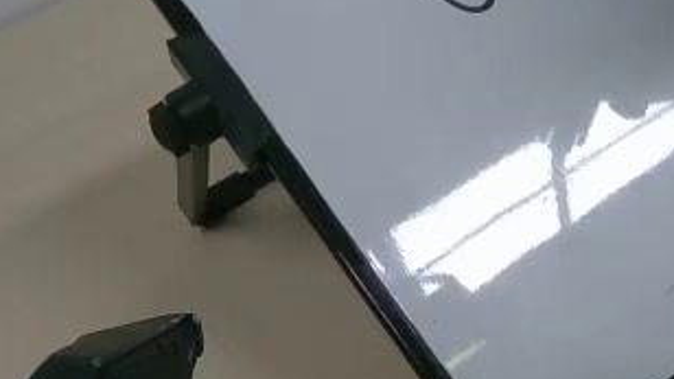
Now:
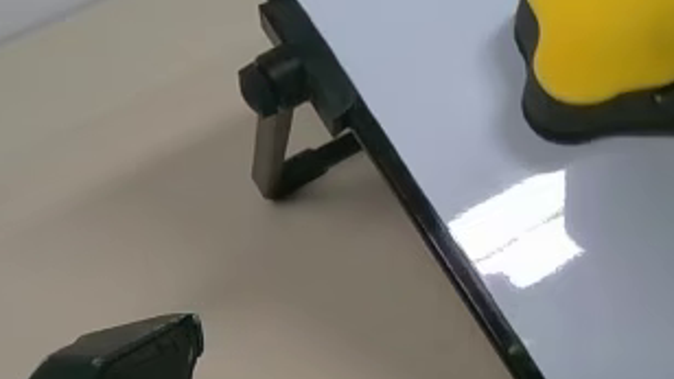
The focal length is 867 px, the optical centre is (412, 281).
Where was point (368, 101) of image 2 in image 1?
[283, 136]
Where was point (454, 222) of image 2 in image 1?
[375, 256]
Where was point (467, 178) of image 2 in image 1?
[387, 210]
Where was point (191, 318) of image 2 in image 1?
on the gripper
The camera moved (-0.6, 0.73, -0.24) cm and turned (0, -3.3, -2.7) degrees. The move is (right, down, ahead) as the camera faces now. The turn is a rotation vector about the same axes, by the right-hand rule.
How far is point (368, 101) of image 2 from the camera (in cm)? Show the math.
Same point in image 1: (283, 136)
Lens distortion: small
Without the rotation = (283, 136) rotated by (0, 3.3, 2.7) degrees = (341, 132)
Disparity in y = 132 - 101 = 31 px
Pixels from centre = 132 - 281 = -149 px
Depth = (focal length * move down - pixels from centre * move ahead) / disparity = (867 * 0.73 - (-149) * (-0.24)) / 31 = (632.91 - 35.76) / 31 = 597.15 / 31 = 19.3 cm
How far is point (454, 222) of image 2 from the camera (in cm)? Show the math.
Same point in image 1: (375, 256)
Lens distortion: small
Without the rotation = (375, 256) rotated by (0, 3.3, 2.7) degrees = (426, 255)
Disparity in y = 255 - 222 = 33 px
Pixels from centre = 255 - 281 = -26 px
Depth = (focal length * move down - pixels from centre * move ahead) / disparity = (867 * 0.73 - (-26) * (-0.24)) / 33 = (632.91 - 6.24) / 33 = 626.67 / 33 = 19.0 cm
